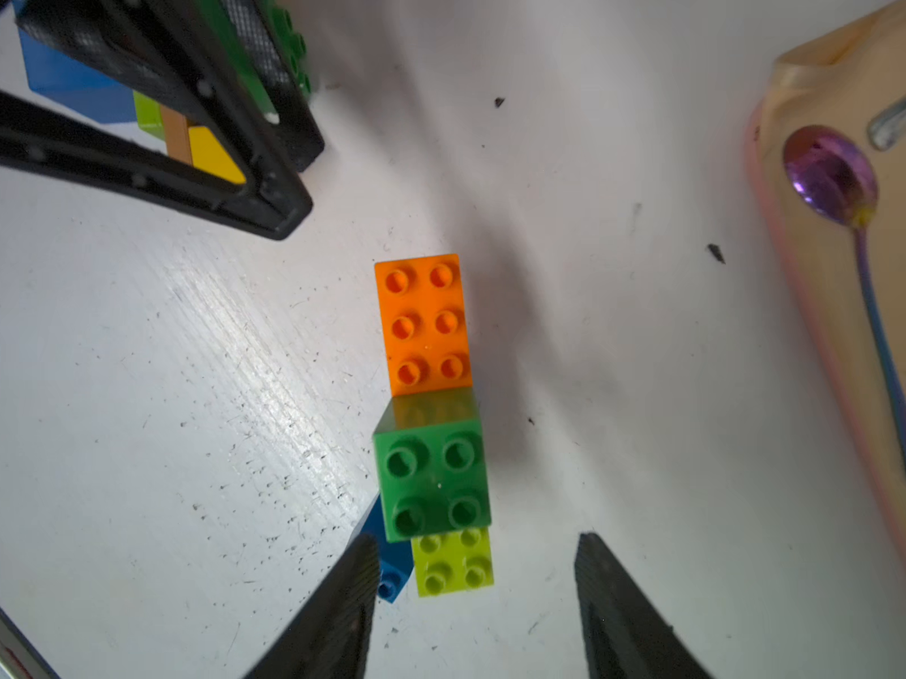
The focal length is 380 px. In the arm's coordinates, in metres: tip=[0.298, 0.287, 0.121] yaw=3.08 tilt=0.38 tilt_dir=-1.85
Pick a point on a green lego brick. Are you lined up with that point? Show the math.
Green lego brick: pixel (428, 434)
Spot straight below the gripper: (470, 516)
Gap right in the picture: about -0.012 m
Gap up in the picture: about 0.022 m
Picture right, in the arm's axes = (cos(yaw), sin(yaw)) = (cos(3.08), sin(3.08)) = (-0.998, 0.062)
Picture up, in the arm's axes = (-sin(yaw), cos(yaw)) = (-0.062, -0.998)
Move = gap right * picture right + gap up * picture up = -0.012 * (-0.998, 0.062) + 0.022 * (-0.062, -0.998) = (0.011, -0.023) m
New position = tip + move = (0.298, 0.287) + (0.011, -0.023) = (0.309, 0.264) m
Length of the move = sqrt(0.011^2 + (-0.023)^2) = 0.025 m
Lined up (within 0.02 m)? 0.025 >= 0.02, so no
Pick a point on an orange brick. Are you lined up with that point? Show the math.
Orange brick: pixel (421, 298)
Spot straight below the gripper: (470, 516)
Gap right in the picture: about -0.016 m
Gap up in the picture: about 0.059 m
Picture right, in the arm's axes = (cos(yaw), sin(yaw)) = (cos(3.08), sin(3.08)) = (-0.998, 0.062)
Picture up, in the arm's axes = (-sin(yaw), cos(yaw)) = (-0.062, -0.998)
Move = gap right * picture right + gap up * picture up = -0.016 * (-0.998, 0.062) + 0.059 * (-0.062, -0.998) = (0.012, -0.060) m
New position = tip + move = (0.298, 0.287) + (0.012, -0.060) = (0.310, 0.227) m
Length of the move = sqrt(0.012^2 + (-0.060)^2) = 0.061 m
Lined up (within 0.02 m)? 0.061 >= 0.02, so no
